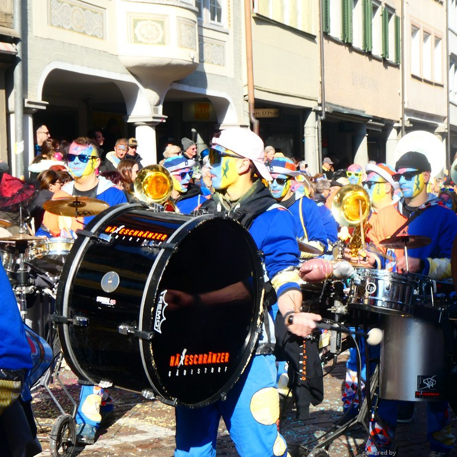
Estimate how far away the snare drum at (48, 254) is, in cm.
625.0
